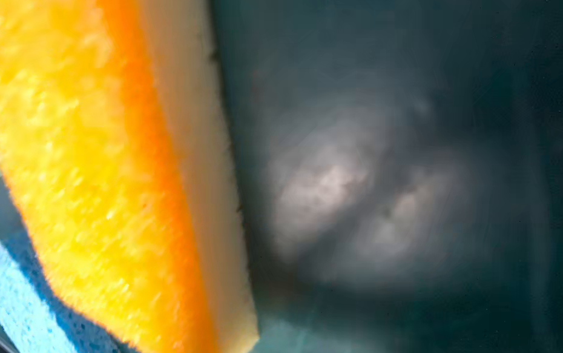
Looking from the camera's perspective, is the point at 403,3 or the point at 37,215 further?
the point at 37,215

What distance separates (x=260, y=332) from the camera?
106 mm

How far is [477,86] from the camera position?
5.9 cm

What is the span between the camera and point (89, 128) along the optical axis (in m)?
0.070

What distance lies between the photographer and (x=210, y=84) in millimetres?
75

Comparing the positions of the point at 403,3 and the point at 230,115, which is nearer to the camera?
the point at 403,3

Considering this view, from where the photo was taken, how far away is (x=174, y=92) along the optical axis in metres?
0.068

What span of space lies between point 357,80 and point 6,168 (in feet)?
0.275

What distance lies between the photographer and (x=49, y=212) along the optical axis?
8.8 cm

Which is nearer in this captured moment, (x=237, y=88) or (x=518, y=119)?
(x=518, y=119)

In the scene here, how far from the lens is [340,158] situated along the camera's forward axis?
2.87 inches

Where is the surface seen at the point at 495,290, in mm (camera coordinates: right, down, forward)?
(33, 17, 68)

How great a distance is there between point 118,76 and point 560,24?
0.057 meters

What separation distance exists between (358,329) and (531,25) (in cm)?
5.8

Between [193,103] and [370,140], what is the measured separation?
0.100 ft

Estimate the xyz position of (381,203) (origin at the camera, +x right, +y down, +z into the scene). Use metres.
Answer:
(0.016, 0.005, 0.072)

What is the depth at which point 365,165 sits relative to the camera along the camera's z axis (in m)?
0.071

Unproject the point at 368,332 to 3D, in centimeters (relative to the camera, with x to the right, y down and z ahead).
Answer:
(1.8, 3.0, 8.6)

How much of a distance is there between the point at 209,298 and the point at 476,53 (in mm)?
60

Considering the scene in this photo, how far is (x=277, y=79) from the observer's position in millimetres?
73
